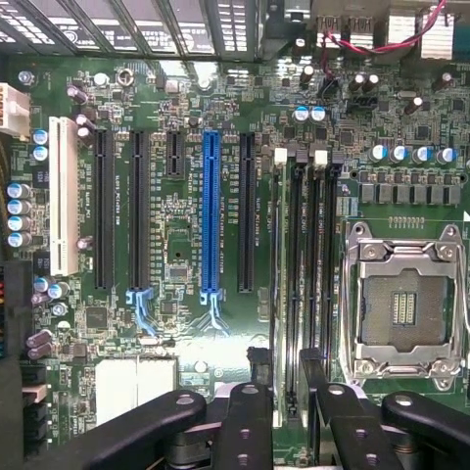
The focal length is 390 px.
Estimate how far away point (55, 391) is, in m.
0.229
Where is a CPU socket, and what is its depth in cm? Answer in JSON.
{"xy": [403, 313], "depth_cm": 23.3}
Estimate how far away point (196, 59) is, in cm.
22.0
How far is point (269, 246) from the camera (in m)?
0.229
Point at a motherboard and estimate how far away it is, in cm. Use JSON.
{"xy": [227, 217], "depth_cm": 22.7}
